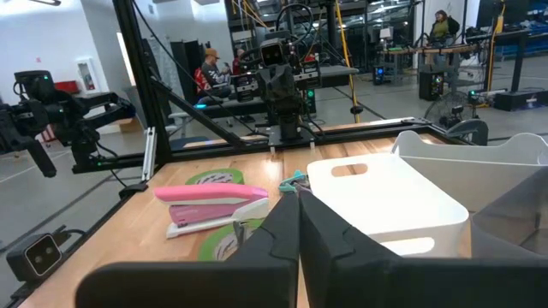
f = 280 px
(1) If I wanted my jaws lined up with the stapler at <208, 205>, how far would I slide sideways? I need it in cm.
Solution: left 10.9 centimetres
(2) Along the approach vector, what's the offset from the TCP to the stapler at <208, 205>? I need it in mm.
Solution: 276 millimetres
